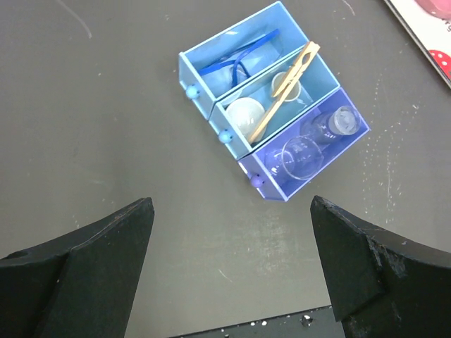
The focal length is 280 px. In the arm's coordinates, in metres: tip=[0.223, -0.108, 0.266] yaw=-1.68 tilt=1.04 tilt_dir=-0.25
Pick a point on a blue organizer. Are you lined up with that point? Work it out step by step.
Blue organizer: pixel (208, 91)
Where the gripper would land, going straight down: (192, 210)
Error right in the picture ≈ 0.010 m
Error up in the picture ≈ 0.144 m
Picture right, in the arm's axes = (cos(yaw), sin(yaw)) = (cos(-1.68), sin(-1.68)) = (-0.109, -0.994)
Picture up, in the arm's axes = (-sin(yaw), cos(yaw)) = (0.994, -0.109)
Move = error right * picture right + error up * picture up = 0.010 * (-0.109, -0.994) + 0.144 * (0.994, -0.109) = (0.142, -0.026) m
New position = tip + move = (0.223, -0.108) + (0.142, -0.026) = (0.365, -0.134) m
Distance to move = sqrt(0.142^2 + (-0.026)^2) = 0.144 m
Lined up (within 0.02 m)? 0.144 >= 0.02, so no
